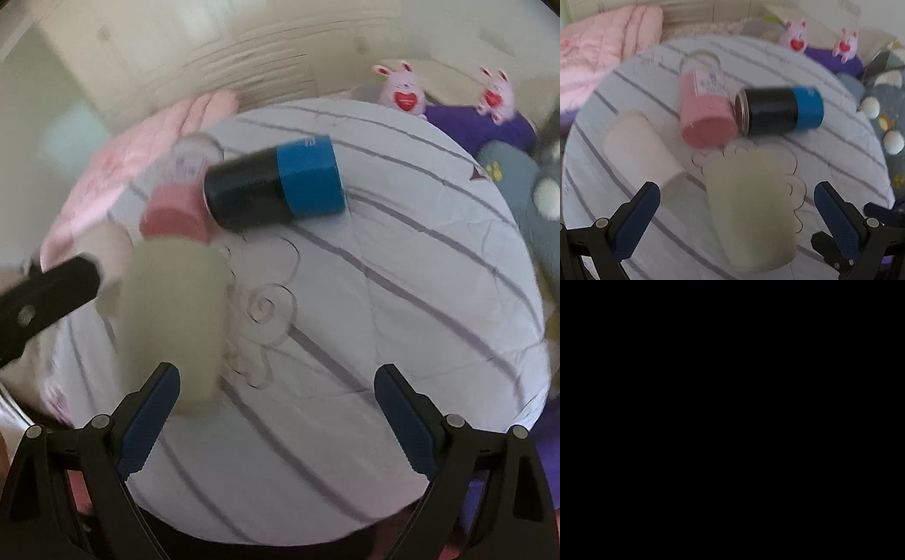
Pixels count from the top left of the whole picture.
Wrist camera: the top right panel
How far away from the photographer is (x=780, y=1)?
1.574m

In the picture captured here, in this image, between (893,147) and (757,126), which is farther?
(893,147)

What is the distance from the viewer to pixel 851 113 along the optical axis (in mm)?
298

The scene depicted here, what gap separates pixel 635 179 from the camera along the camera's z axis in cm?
16.3

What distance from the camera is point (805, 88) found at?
0.231 metres

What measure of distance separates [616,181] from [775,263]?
0.646ft

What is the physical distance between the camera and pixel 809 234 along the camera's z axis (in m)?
0.184

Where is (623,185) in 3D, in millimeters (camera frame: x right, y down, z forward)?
(-131, 57, 194)

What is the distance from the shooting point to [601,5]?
3.612 feet

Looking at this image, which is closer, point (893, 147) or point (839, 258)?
point (839, 258)

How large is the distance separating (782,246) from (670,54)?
0.380 meters

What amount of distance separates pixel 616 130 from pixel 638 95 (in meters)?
0.130

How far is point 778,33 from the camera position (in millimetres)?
997

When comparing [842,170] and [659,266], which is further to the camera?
[842,170]

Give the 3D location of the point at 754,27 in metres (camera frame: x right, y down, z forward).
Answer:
(0.148, -0.759, 1.092)

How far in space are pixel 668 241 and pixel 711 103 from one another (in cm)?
15.6

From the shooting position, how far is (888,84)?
0.549m

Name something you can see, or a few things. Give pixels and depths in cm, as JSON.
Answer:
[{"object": "white cup", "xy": [639, 148], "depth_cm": 16.7}, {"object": "striped round tabletop", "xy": [839, 148], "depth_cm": 25.3}, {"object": "pale green cup", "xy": [752, 208], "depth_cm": 13.7}, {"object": "pink cup", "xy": [705, 109], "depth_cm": 19.5}, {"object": "black-and-blue cup", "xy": [778, 110], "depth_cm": 21.5}]
